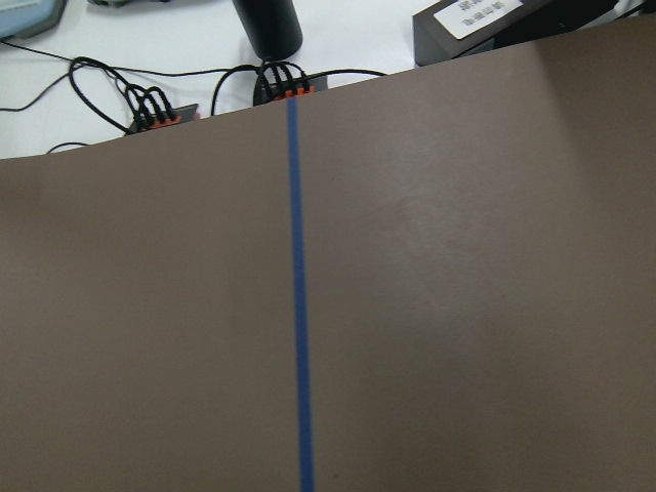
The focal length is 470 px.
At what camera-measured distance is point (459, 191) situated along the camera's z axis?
15.62 inches

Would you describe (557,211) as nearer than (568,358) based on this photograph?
No

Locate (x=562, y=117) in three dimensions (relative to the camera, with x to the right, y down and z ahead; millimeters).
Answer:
(200, -109, 404)

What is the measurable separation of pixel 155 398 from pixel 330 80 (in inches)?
16.21

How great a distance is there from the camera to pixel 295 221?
1.369ft

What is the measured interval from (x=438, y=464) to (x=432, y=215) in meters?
0.19

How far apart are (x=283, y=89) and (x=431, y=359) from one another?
367 mm

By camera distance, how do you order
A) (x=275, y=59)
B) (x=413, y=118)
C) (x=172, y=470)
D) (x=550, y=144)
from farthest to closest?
(x=275, y=59), (x=413, y=118), (x=550, y=144), (x=172, y=470)

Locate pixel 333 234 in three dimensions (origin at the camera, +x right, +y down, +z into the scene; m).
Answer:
(0.005, -0.009, 0.405)

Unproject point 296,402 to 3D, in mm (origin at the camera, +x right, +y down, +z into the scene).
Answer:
(-24, 119, 356)

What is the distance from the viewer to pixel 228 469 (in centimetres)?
34.6

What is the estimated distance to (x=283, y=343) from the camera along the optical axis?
376mm

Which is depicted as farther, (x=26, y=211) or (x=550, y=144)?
(x=26, y=211)

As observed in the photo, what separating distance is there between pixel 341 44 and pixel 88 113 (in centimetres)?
37.5

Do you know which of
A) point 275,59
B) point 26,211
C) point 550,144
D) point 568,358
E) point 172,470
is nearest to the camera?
point 568,358

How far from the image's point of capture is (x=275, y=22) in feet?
1.94

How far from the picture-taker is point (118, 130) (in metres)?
0.65

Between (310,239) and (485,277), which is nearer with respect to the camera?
(485,277)

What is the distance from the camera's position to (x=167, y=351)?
39.4cm

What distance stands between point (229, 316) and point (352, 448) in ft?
0.47

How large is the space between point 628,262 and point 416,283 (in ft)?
0.51

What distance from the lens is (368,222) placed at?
402 millimetres

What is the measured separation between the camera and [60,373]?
406mm
